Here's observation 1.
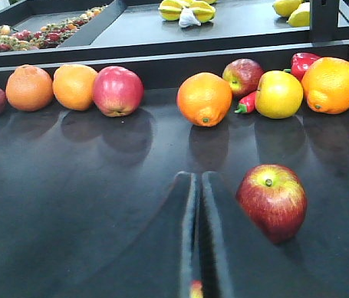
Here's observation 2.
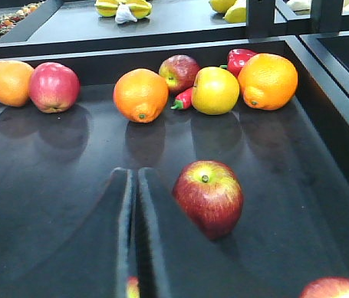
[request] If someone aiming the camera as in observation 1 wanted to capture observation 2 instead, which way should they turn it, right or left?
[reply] right
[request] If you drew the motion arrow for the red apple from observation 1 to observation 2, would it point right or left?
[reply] left
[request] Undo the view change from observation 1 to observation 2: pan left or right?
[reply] left
